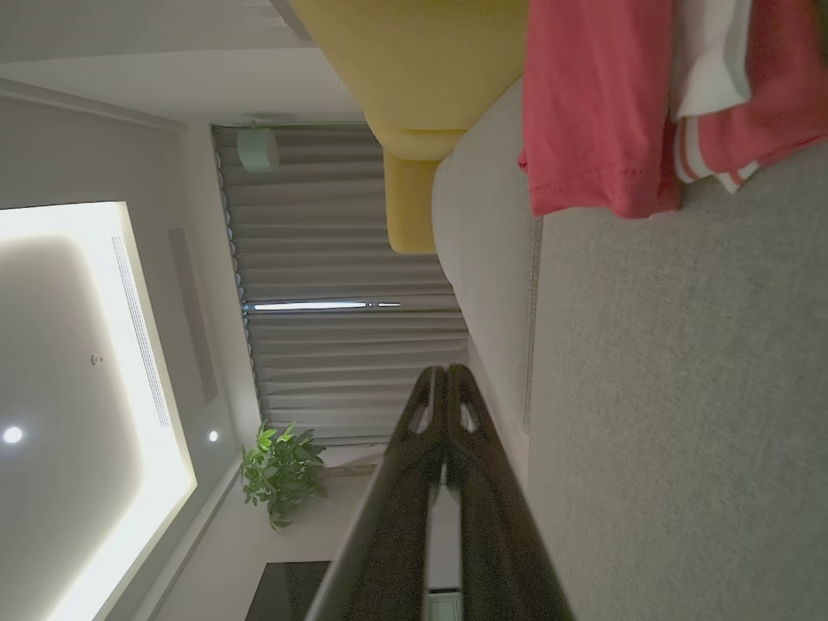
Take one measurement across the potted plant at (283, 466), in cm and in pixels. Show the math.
Actual span ≈ 72.7 cm
Edges: (282, 433), (285, 525)
Apparent span = √((285 − 282)² + (525 − 433)²) = 92 px
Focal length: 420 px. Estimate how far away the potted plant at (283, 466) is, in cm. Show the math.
Distance from the camera = focal length × actual span ÷ apparent span = 420 × 72.7 ÷ 92 = 331.9 cm
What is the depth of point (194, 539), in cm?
314.4
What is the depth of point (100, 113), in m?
2.33
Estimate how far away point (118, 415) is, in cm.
259.6
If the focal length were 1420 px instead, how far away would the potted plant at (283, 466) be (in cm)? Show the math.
Distance from the camera = focal length × actual span ÷ apparent span = 1420 × 72.7 ÷ 92 = 1122.1 cm
